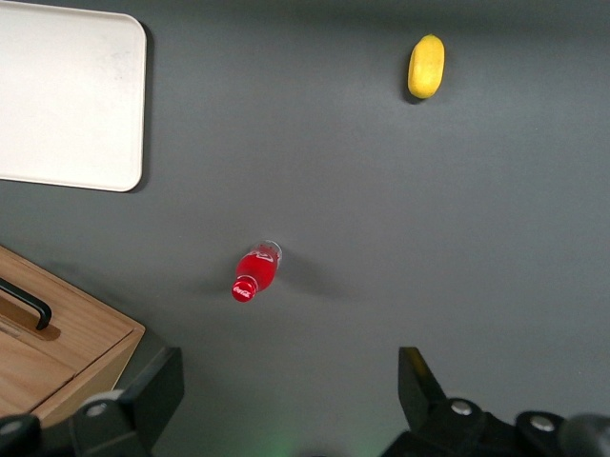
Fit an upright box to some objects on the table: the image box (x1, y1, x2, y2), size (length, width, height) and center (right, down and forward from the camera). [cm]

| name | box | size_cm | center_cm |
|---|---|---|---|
| red coca-cola bottle | [232, 240, 282, 303] | [4.3, 3.9, 19.5] | [-5.8, 4.7, 51.4] |

